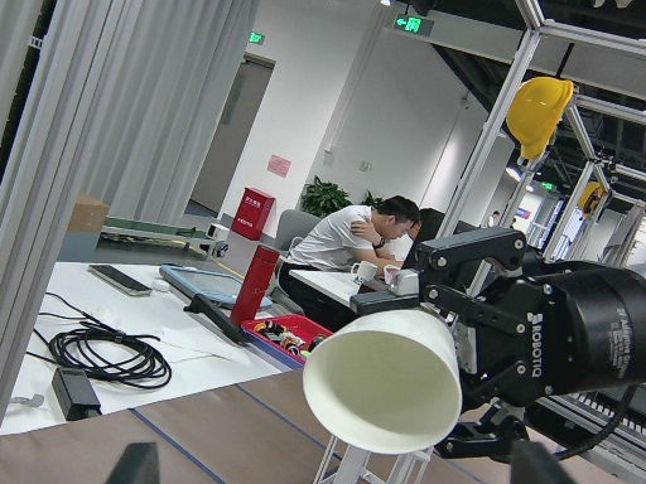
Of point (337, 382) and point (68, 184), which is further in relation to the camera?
point (68, 184)

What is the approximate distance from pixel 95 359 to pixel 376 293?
2.692ft

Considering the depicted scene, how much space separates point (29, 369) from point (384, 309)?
0.778 metres

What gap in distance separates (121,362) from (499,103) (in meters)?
1.069

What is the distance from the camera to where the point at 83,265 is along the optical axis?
58.36 inches

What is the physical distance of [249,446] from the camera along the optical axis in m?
0.826

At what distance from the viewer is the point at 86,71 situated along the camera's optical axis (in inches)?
19.76

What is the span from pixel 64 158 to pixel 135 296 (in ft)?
3.137

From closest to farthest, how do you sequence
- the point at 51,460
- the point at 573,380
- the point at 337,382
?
the point at 337,382 → the point at 573,380 → the point at 51,460

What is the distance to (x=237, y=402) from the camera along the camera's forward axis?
94.1cm

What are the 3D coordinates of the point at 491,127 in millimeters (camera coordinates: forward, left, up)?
(1480, -419, 285)

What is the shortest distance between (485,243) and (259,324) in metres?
1.171

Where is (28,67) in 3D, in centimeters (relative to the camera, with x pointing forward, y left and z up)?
(49.7, 25.6, 15.2)

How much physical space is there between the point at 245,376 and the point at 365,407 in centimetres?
95.0

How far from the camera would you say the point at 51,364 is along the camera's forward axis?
37.94 inches

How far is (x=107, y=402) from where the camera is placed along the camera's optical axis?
0.925 metres

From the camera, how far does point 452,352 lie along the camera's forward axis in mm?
331

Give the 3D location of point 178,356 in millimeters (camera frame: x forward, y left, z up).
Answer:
(1198, 299, -236)

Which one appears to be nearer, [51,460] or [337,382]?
[337,382]

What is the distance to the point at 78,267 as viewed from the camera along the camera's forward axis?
1460mm

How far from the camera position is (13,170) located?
0.500 m

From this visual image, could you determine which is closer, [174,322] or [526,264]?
[526,264]

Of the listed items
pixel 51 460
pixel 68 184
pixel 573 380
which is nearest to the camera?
pixel 573 380
